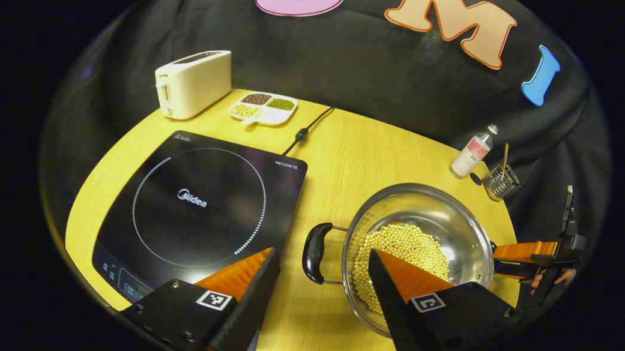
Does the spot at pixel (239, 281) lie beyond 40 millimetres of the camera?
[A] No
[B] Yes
[B] Yes

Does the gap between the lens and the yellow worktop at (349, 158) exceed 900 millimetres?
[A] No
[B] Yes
[A] No

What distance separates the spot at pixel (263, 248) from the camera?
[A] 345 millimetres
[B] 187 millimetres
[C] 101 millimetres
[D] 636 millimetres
[B] 187 millimetres

